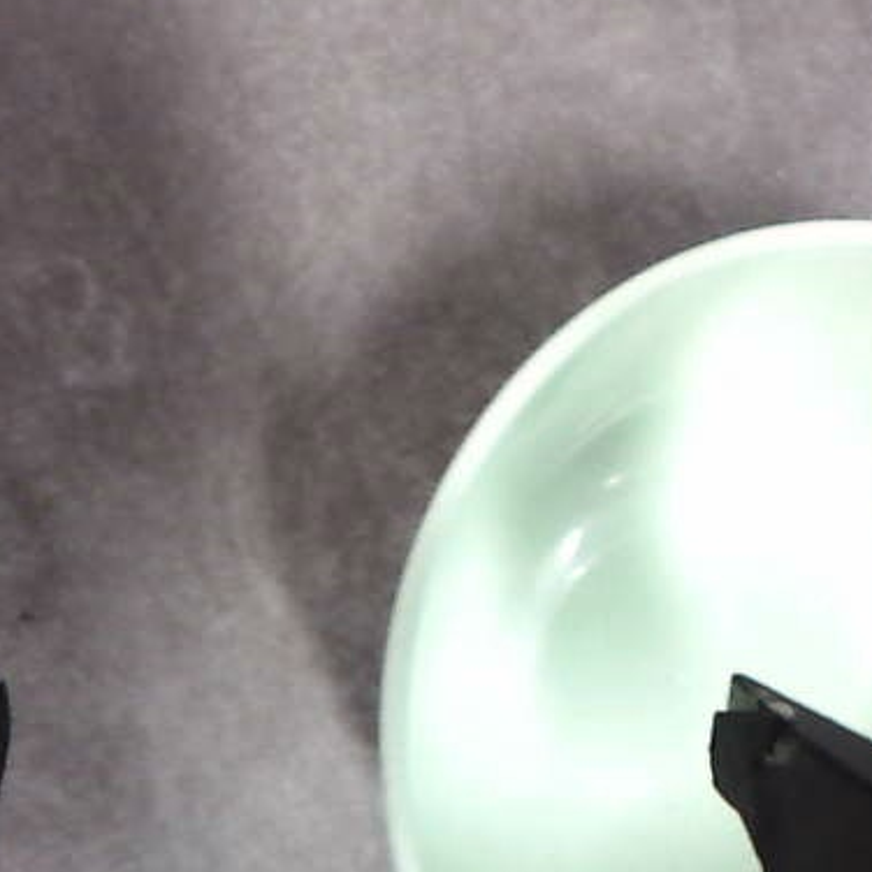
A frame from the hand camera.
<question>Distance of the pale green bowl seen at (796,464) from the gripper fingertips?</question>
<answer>105 millimetres</answer>
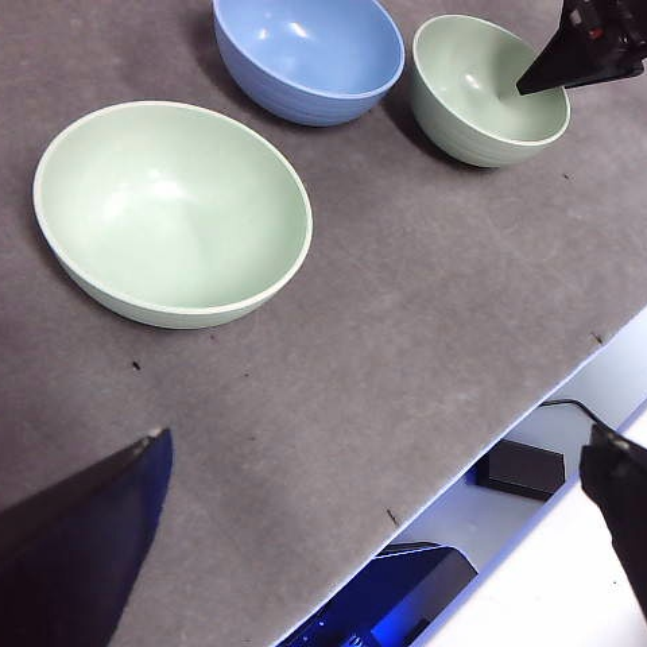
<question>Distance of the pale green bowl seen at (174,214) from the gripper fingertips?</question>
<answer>284 millimetres</answer>
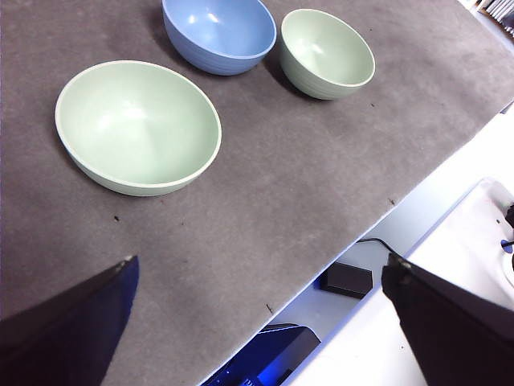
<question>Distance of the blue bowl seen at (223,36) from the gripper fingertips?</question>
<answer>432 millimetres</answer>
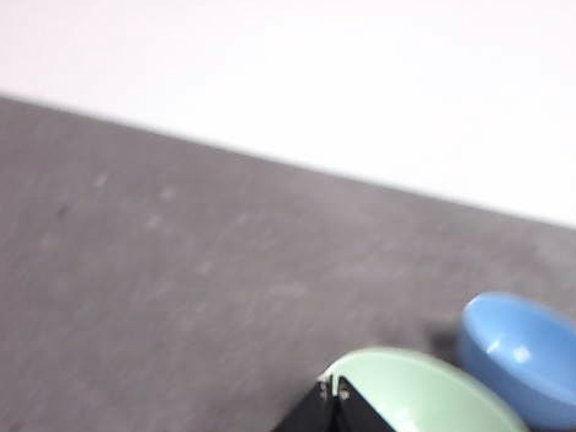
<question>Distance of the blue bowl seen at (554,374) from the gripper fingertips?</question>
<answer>433 millimetres</answer>
